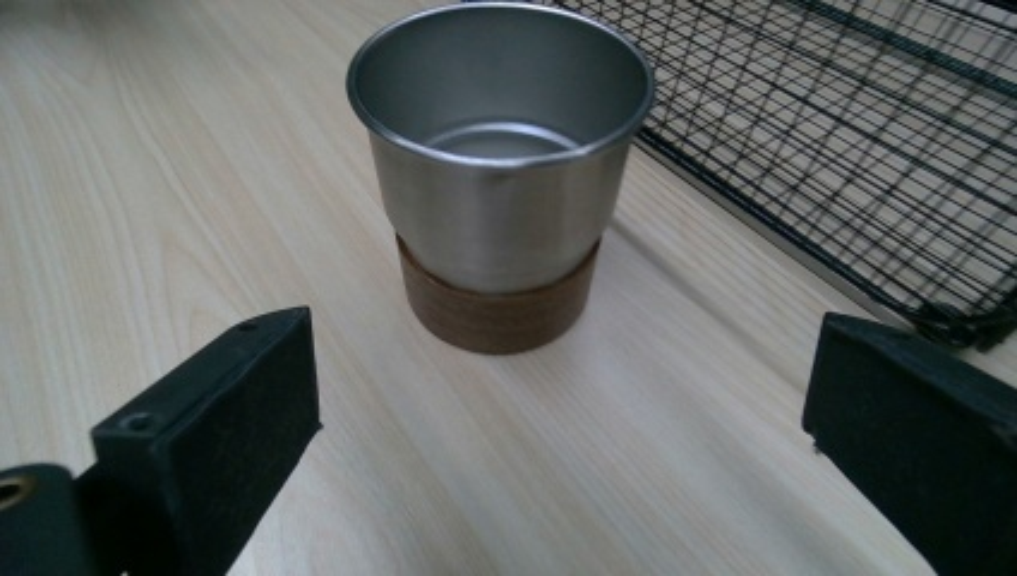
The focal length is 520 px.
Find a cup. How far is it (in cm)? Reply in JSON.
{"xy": [500, 90], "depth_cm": 17.8}
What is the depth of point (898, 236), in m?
0.22
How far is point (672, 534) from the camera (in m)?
0.14
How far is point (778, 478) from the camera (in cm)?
15.5
